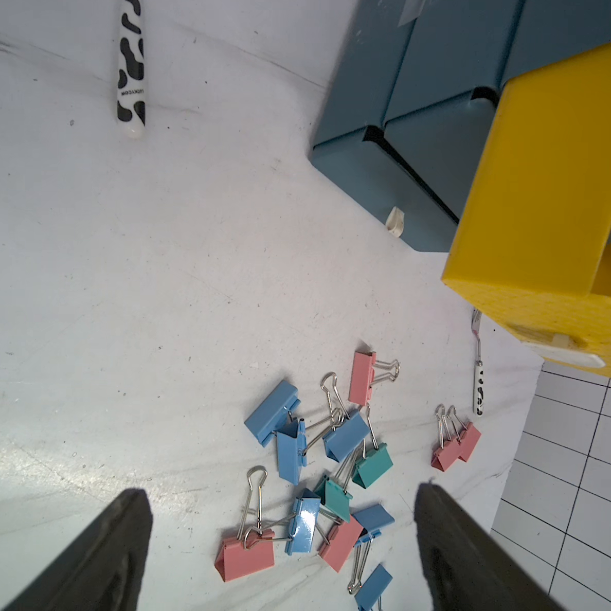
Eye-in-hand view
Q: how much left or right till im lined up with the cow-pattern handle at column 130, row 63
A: 8.4 cm left, roughly.
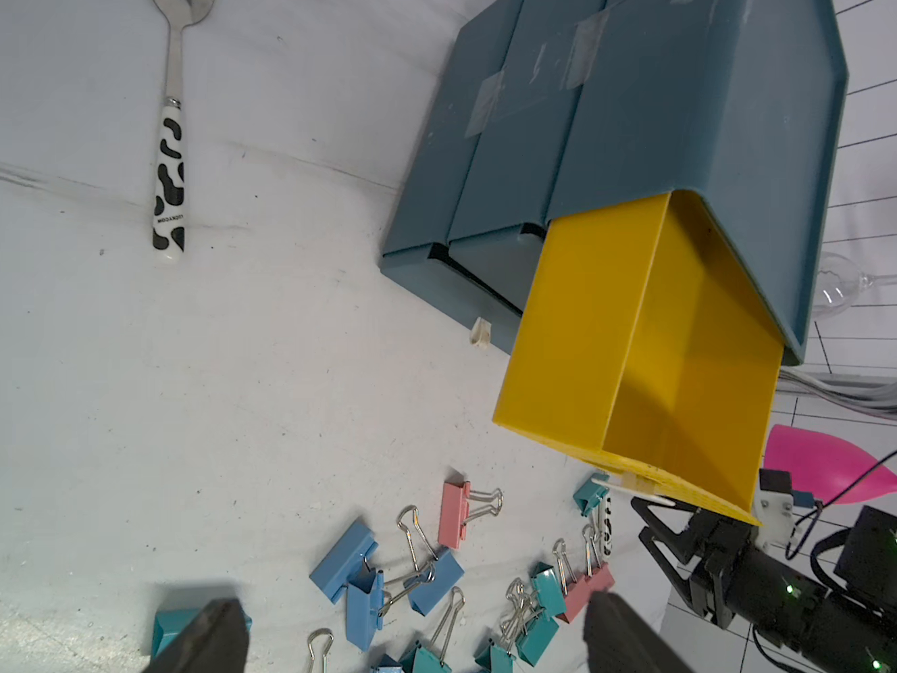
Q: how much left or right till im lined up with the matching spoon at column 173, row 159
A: 12.8 cm left, roughly.
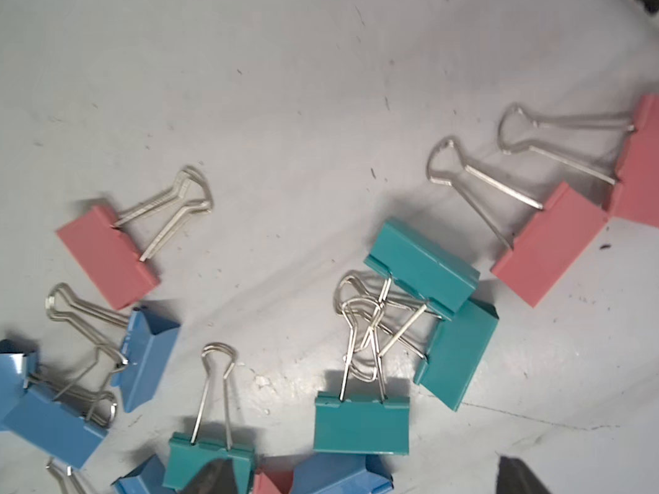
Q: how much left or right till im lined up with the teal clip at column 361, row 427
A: 0.3 cm left, roughly.
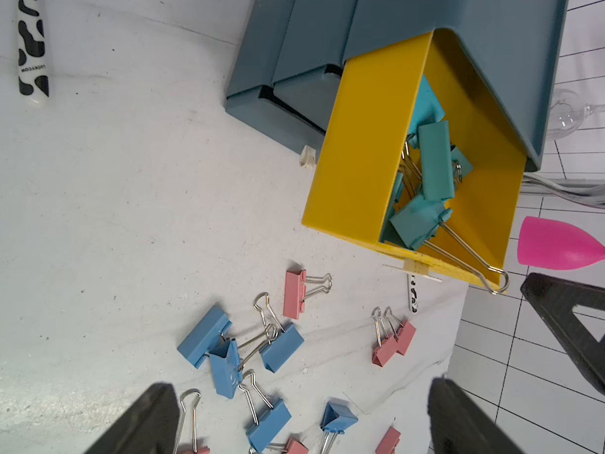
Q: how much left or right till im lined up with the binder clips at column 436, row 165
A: 9.1 cm right, roughly.
